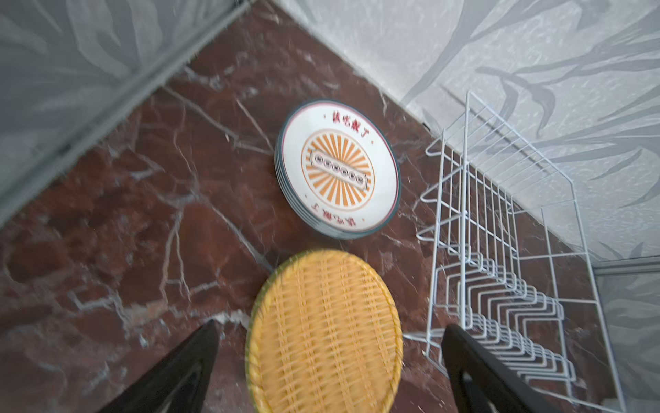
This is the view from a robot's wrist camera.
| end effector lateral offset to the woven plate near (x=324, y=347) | 0.2 in left. |
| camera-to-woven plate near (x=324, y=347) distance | 10.2 in. |
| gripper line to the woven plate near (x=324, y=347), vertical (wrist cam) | 6.3 in down. |
